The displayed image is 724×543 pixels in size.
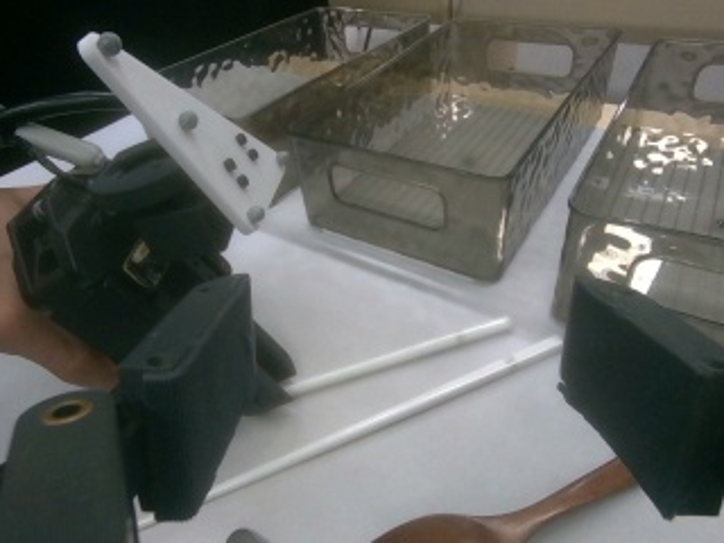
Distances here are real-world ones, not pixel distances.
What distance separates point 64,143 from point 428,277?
21.1 centimetres

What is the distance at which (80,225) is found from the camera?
0.564 feet

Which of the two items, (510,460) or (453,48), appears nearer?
(510,460)

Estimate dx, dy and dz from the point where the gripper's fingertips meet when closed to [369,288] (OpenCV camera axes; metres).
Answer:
(-0.004, 0.002, 0.204)

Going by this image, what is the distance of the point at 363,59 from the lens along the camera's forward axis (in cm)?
42.6

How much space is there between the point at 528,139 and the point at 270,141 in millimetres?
225

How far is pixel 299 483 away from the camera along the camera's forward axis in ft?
0.745

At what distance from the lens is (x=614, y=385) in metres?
0.086

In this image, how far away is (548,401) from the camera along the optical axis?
9.60 inches

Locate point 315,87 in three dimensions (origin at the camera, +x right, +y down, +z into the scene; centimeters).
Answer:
(-3.7, -14.5, 38.7)

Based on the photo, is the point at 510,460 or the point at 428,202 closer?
the point at 510,460

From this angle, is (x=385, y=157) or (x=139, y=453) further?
(x=385, y=157)

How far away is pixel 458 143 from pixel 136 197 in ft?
1.073

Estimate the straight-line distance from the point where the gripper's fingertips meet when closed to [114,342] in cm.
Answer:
13.9

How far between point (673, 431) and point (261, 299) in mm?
270

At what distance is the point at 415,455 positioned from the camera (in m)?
0.231

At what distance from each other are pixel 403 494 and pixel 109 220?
166 millimetres

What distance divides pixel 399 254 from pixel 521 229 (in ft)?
0.265

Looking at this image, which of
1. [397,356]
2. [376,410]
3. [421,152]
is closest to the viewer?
[376,410]

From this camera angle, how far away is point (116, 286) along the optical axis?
7.09 inches

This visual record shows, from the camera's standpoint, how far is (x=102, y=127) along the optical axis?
57.2cm

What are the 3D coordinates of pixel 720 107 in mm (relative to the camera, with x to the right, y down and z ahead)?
(286, -131, 389)

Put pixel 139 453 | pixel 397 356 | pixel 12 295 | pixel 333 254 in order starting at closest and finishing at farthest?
pixel 139 453
pixel 12 295
pixel 397 356
pixel 333 254

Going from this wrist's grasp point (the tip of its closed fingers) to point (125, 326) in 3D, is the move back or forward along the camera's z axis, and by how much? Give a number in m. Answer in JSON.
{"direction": "forward", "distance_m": 0.080}

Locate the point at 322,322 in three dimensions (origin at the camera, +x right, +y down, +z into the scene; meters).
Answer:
(-0.024, 0.031, 0.299)

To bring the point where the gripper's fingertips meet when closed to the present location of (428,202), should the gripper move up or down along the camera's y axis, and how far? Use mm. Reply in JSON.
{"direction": "up", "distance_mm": 58}

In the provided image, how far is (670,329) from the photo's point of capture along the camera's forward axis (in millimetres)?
79
